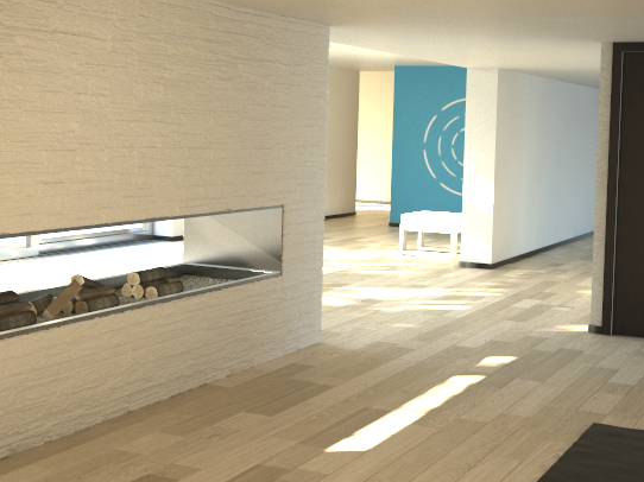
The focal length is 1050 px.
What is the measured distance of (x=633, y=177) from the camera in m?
6.89

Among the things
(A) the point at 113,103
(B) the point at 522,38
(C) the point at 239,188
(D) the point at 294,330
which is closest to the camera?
(A) the point at 113,103

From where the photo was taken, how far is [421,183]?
14165 mm

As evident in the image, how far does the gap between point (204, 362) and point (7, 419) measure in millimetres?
1376

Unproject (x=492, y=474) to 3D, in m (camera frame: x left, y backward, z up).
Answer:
(-0.67, -4.15, -0.91)

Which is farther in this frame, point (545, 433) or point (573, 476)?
point (545, 433)

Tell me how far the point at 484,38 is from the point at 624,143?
1161mm

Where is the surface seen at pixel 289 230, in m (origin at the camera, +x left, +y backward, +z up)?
(0.19, -6.13, 0.06)

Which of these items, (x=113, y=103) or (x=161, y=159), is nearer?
(x=113, y=103)

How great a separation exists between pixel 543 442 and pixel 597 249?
2.71 m

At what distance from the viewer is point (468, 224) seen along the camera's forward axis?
1028cm

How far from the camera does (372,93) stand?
18.6 m

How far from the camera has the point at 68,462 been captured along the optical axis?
4204 mm

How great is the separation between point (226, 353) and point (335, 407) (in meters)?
0.81

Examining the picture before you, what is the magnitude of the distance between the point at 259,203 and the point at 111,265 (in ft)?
14.3

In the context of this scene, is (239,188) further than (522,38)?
No

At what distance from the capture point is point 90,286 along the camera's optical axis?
17.0 feet

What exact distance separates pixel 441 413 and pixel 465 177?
216 inches

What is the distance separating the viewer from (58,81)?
14.1 feet

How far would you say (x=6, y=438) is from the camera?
4245 mm

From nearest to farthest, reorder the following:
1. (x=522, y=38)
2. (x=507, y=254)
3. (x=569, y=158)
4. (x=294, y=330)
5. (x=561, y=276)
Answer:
(x=294, y=330) < (x=522, y=38) < (x=561, y=276) < (x=507, y=254) < (x=569, y=158)

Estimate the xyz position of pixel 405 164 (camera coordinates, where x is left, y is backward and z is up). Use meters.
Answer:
(-1.14, -14.24, 1.04)

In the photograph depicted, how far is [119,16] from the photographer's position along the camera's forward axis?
4.62 metres
